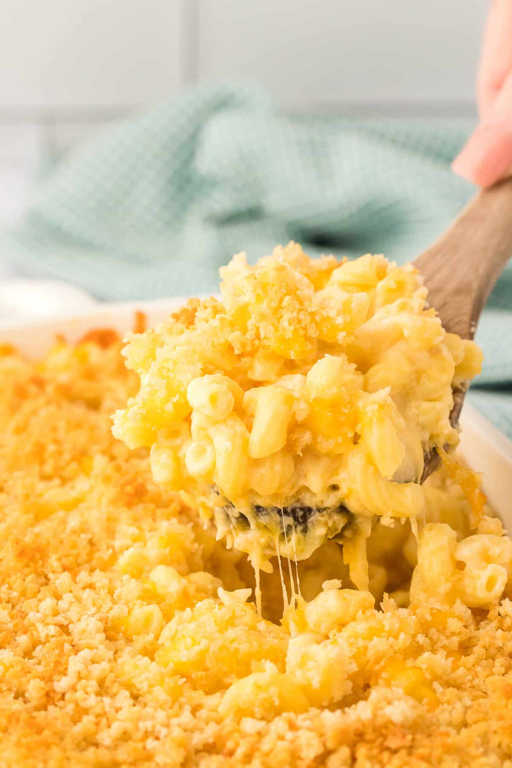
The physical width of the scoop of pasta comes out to 10.0 centimetres.
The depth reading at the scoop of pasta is 36.5 centimetres.
